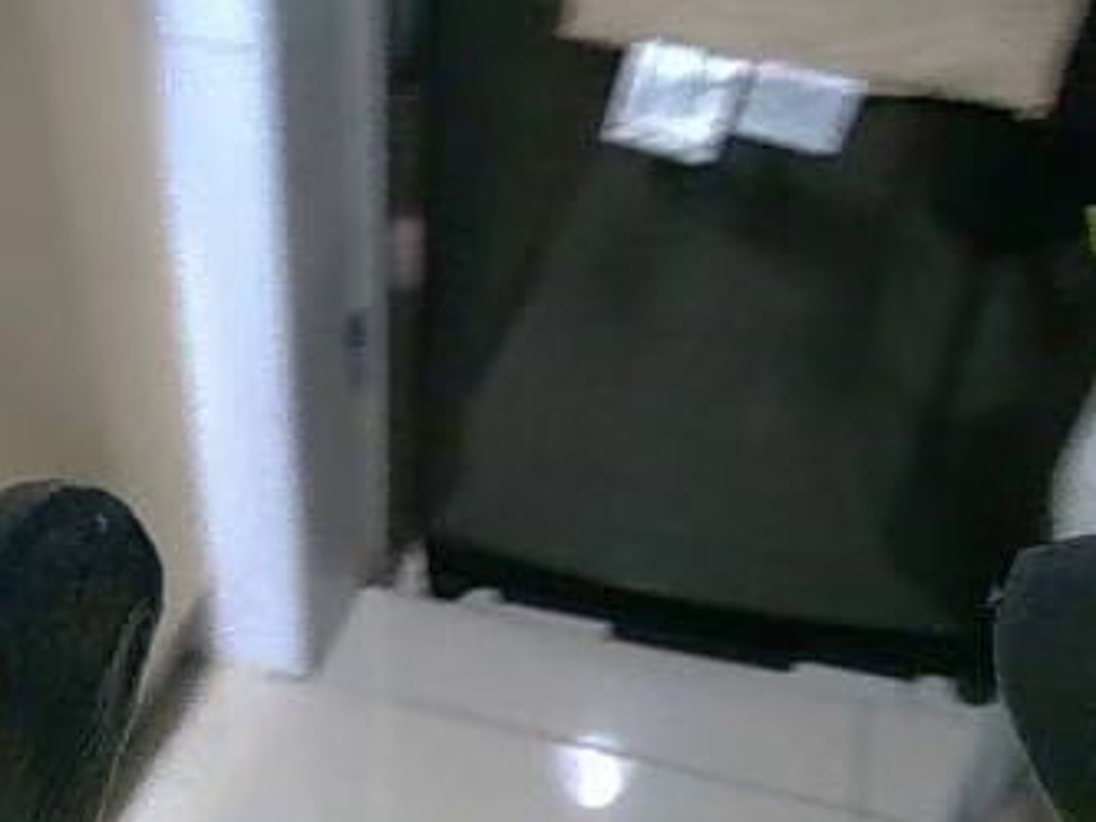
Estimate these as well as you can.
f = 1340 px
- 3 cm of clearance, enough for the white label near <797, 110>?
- no
